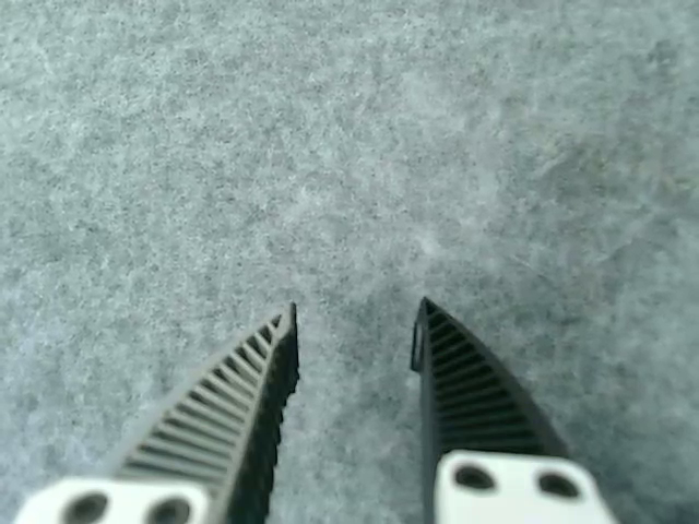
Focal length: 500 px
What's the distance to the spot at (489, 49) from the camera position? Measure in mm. I'd say 142 millimetres.
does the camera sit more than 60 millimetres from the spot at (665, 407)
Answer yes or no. Yes.
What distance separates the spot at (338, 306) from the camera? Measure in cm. Around 13 centimetres.
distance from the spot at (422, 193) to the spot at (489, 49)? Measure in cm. Straight line: 5 centimetres.
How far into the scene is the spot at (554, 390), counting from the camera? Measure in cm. Estimated at 12 centimetres.
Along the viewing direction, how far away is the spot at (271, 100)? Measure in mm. 150 millimetres from the camera.
